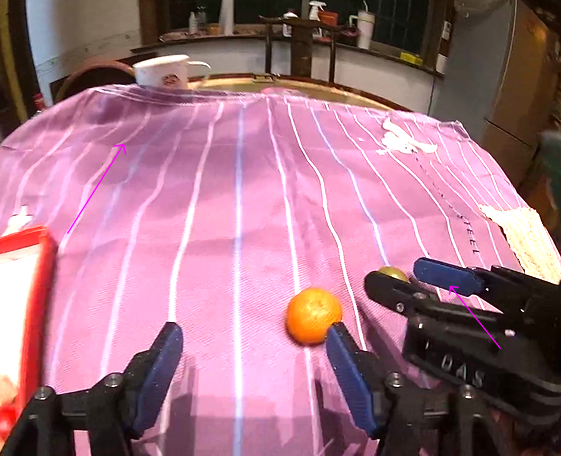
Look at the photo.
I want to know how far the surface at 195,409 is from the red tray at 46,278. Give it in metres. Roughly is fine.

roughly 0.15 m

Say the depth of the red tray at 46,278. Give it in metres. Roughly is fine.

roughly 0.14 m

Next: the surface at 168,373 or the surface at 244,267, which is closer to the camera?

the surface at 168,373

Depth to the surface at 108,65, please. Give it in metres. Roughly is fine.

roughly 1.10 m

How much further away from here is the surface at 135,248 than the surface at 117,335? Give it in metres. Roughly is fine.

roughly 0.05 m

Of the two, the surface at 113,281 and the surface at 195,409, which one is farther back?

the surface at 113,281

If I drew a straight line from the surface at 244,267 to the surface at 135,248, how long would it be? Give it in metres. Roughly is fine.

roughly 0.09 m

